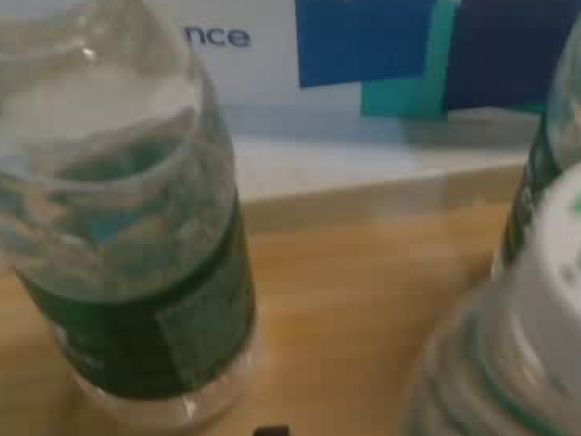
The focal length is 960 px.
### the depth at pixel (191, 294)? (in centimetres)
approx. 24.2 centimetres

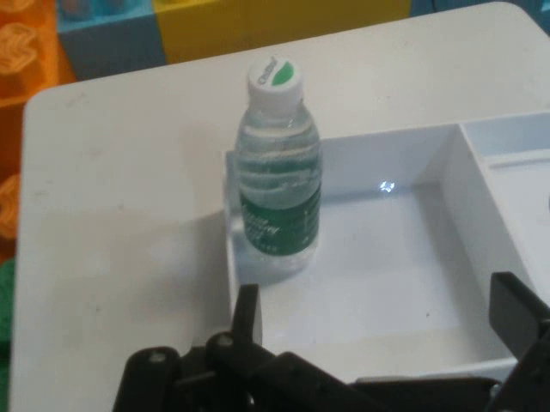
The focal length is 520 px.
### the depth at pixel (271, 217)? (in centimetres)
approx. 35.8 centimetres

